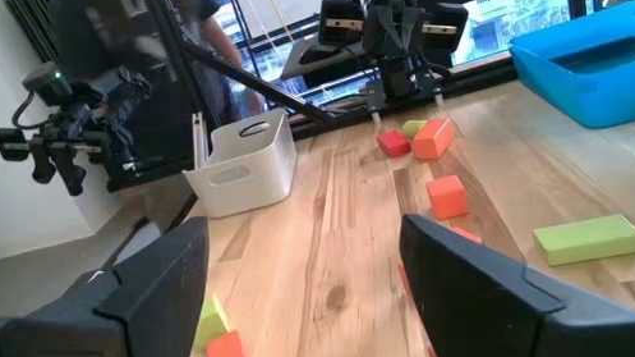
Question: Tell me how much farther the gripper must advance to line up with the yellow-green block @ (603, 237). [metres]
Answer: Around 0.164 metres to go.

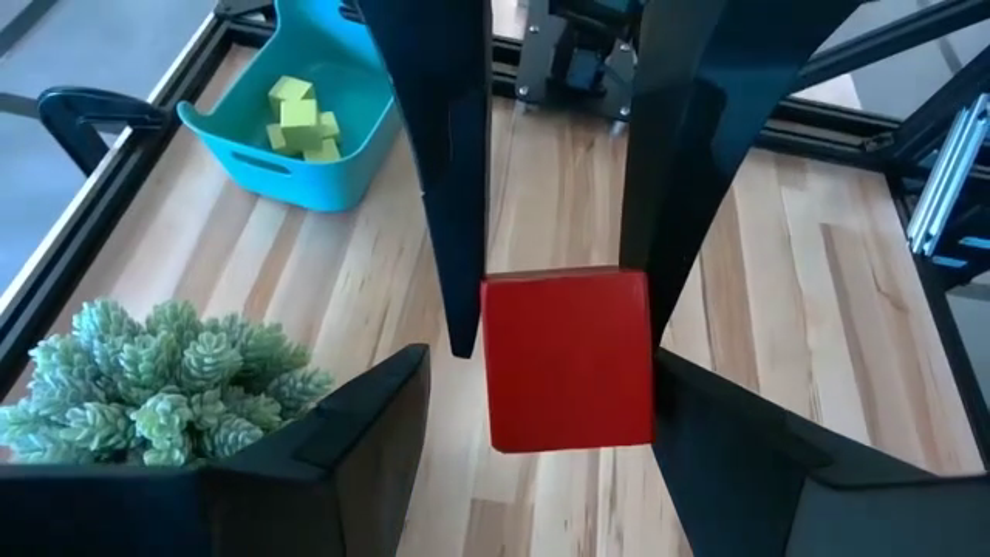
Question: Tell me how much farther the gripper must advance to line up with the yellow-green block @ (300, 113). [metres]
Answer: Around 0.369 metres to go.

